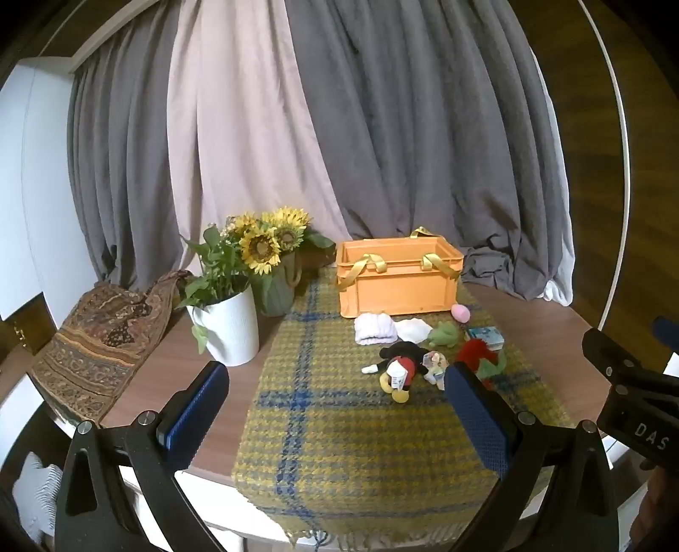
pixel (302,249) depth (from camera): 72.5 cm
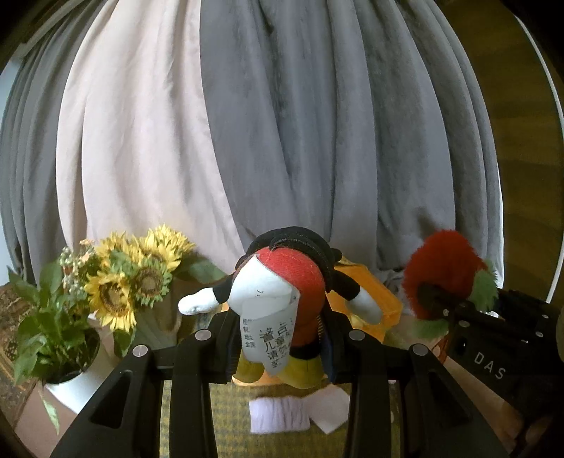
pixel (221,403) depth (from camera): 27.3 cm
